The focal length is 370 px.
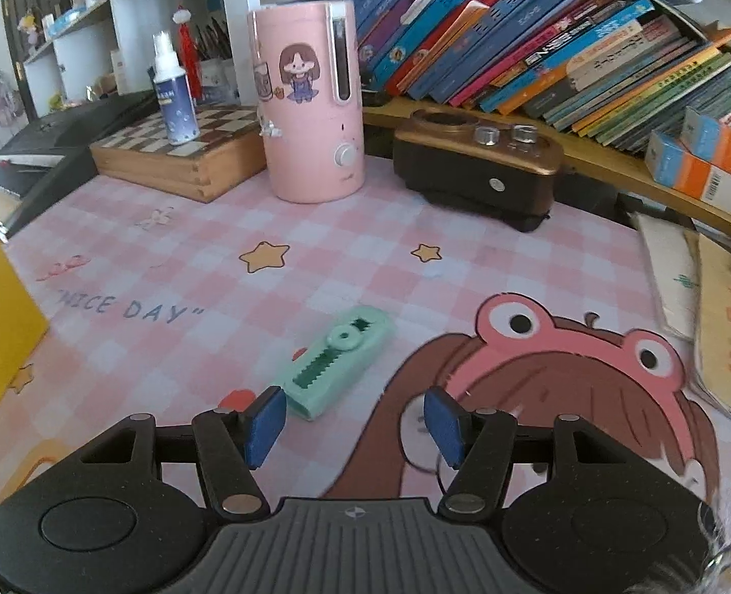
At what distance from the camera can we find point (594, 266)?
0.766ft

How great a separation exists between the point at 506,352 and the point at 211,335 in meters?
0.16

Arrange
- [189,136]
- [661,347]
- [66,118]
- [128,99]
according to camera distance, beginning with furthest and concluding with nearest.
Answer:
[66,118] → [128,99] → [189,136] → [661,347]

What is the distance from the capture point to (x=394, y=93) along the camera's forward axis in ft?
1.30

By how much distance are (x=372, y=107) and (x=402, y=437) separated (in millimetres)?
347

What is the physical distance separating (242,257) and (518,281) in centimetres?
18.3

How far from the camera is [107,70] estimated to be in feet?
2.48

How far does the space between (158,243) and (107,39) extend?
1.00 metres

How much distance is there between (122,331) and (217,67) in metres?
0.59

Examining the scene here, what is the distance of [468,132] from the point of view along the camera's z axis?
265 mm

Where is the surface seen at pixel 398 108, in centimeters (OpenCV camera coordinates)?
(3.7, -20.0, 36.9)

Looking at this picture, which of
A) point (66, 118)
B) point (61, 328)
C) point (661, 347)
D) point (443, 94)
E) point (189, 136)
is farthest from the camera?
point (66, 118)

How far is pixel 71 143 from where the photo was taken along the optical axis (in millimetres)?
441

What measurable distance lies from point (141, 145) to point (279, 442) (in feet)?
1.18

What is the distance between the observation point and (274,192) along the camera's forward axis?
307mm

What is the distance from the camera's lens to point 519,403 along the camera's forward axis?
0.537 ft

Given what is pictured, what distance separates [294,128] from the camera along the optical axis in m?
0.26

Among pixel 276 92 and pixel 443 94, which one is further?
pixel 443 94

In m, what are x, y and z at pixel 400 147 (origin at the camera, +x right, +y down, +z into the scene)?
(0.028, -0.116, 0.279)

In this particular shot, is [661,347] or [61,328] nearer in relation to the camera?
[661,347]

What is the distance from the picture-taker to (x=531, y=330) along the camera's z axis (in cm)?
19.6

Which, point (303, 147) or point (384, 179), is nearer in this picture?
point (303, 147)

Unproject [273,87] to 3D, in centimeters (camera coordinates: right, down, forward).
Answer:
(-6.4, -14.9, 23.6)
